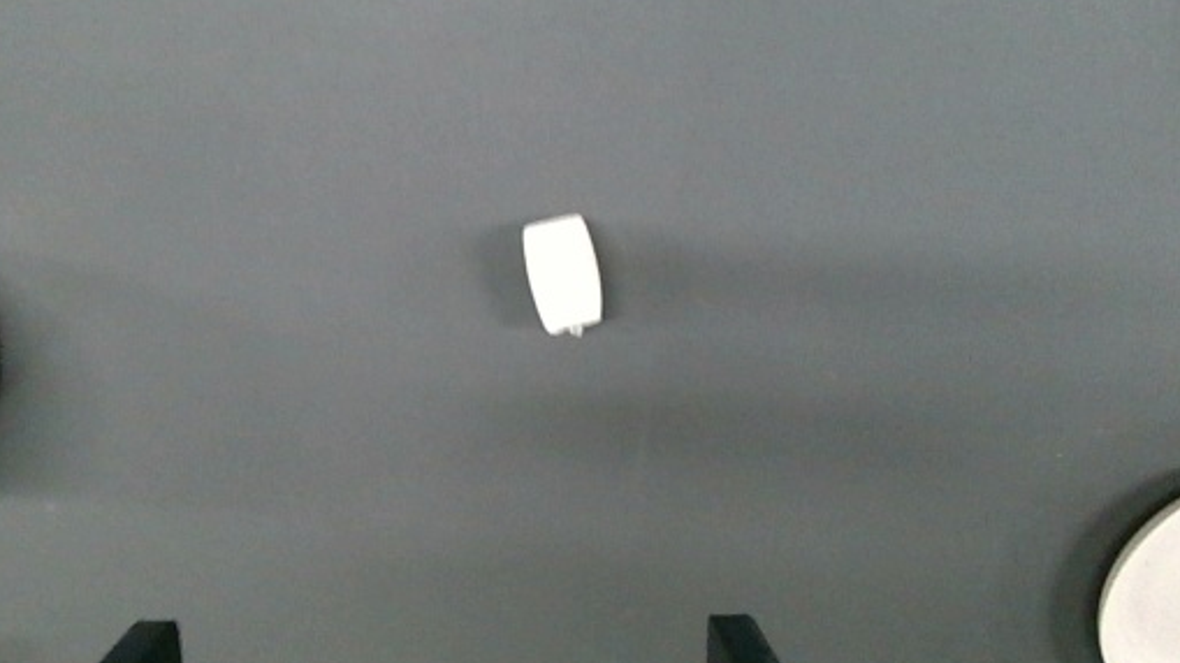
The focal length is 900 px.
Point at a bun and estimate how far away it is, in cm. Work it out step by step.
Location: (562, 277)
Endpoints: (554, 219), (573, 333)
Size in pixels = sqrt((573 - 554)^2 + (333 - 219)^2) = 116 px
Actual size: about 6.5 cm
Distance from the camera = focal length * actual size / size in pixels = 900 * 6.5 / 116 = 50.4 cm
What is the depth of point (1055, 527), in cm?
57.1
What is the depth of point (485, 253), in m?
0.52
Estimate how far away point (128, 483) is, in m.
0.58
